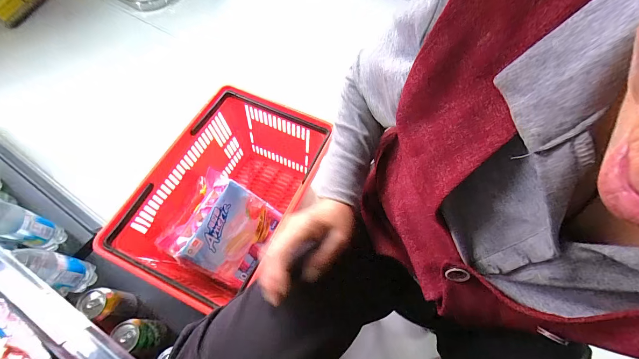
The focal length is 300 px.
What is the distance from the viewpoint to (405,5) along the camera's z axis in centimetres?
135.3

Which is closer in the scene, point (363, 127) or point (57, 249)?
point (363, 127)

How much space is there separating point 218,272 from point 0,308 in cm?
30.6

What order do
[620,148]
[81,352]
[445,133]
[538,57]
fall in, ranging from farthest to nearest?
1. [81,352]
2. [445,133]
3. [538,57]
4. [620,148]

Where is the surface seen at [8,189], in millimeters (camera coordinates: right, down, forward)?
(-796, 27, 769)

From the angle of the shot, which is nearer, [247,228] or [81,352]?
[81,352]

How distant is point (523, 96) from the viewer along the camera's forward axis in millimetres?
187

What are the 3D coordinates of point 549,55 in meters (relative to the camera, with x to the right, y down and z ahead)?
(0.133, -0.072, 0.173)

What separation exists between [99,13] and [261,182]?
105.5cm

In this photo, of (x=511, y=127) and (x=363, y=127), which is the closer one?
(x=511, y=127)

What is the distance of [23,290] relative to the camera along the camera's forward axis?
1.333 ft

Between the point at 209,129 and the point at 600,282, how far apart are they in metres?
0.742

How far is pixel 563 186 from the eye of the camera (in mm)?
184

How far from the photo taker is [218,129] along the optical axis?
30.52 inches

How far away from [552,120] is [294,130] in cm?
63.2

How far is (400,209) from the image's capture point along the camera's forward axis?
0.361 m

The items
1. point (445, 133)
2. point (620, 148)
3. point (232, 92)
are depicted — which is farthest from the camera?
point (232, 92)

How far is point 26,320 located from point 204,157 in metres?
0.463

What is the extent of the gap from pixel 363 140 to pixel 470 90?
0.701ft

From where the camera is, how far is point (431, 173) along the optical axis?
26.2cm

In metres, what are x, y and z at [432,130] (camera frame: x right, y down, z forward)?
(0.096, -0.041, 0.253)

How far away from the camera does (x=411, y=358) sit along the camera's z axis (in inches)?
27.80

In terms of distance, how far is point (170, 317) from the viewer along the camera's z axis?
674mm
